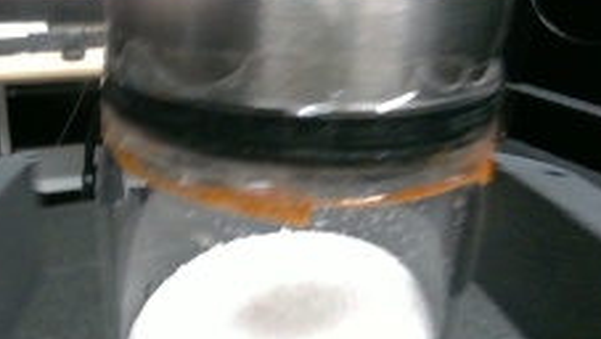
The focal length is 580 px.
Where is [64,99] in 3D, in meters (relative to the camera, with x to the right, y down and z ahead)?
(-0.781, -0.233, 1.806)

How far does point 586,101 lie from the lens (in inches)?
50.57

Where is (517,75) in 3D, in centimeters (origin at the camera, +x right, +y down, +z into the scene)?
(46.3, -20.6, 134.4)

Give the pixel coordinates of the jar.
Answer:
(295,221)

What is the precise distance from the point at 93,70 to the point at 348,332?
1412 mm

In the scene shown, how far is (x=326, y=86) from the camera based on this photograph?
0.268 feet

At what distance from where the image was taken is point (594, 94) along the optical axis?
126.9 cm

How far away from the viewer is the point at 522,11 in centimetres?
127.8

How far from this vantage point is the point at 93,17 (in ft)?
5.987

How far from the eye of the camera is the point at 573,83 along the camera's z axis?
130.4cm

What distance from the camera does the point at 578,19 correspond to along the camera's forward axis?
1.272 m

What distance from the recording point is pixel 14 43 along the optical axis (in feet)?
4.592
